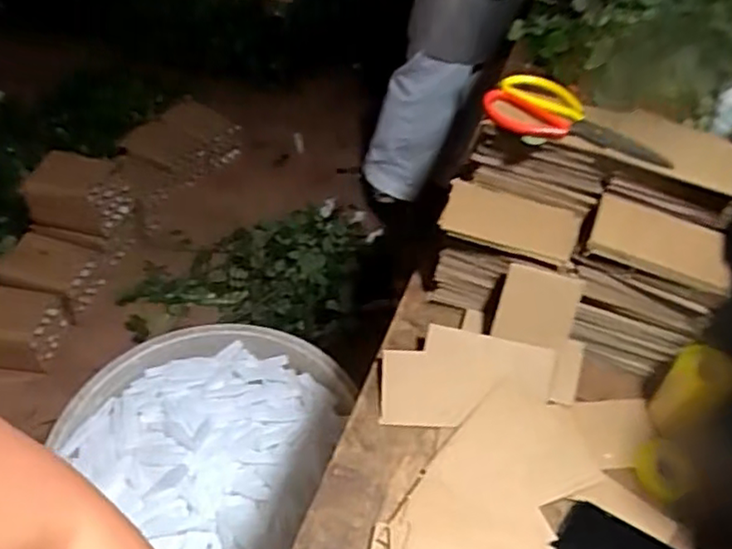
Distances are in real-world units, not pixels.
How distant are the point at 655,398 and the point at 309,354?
0.696 m

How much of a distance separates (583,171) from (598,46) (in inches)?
20.07

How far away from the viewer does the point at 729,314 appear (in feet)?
2.107

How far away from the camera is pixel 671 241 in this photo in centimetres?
71.8

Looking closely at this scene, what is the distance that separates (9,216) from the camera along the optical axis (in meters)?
1.815

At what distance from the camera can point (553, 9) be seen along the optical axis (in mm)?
1214

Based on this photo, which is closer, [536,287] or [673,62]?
[536,287]

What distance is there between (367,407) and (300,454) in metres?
0.459

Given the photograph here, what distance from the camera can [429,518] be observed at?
609mm

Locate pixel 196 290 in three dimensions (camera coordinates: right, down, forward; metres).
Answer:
(-0.463, 0.044, 1.813)

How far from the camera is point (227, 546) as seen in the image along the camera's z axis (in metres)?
1.029

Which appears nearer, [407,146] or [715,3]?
[715,3]

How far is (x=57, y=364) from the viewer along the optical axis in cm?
179.1

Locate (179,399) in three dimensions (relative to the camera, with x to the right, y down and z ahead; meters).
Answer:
(-0.341, 0.228, 1.214)

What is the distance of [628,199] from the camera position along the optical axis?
71.3 centimetres

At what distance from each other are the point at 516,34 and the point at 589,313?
28.16 inches

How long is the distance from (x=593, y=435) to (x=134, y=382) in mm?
855

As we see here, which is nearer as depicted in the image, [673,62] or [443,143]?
[673,62]

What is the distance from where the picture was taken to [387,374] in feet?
2.347

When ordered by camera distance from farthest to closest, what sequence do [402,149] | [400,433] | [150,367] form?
[402,149], [150,367], [400,433]

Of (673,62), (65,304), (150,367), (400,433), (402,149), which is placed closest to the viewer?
(400,433)

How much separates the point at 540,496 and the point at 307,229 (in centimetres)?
133.5

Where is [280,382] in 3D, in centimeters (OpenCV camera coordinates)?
(-16.0, 20.4, 125.1)
